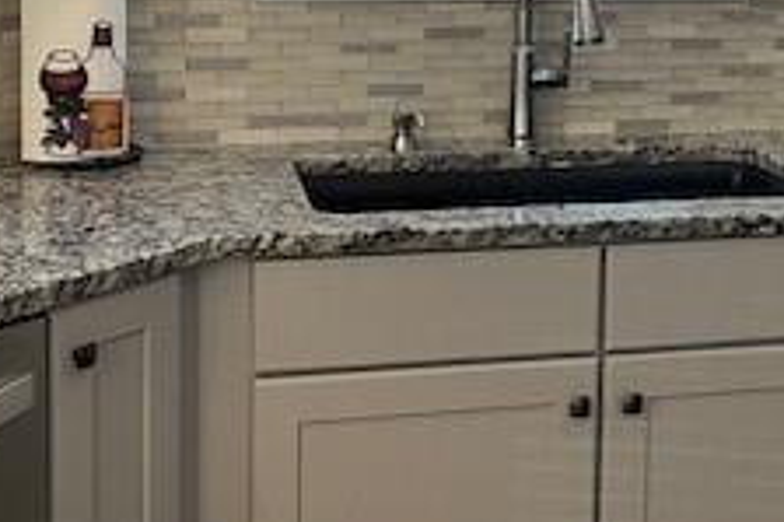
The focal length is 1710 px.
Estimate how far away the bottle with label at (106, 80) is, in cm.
268.6
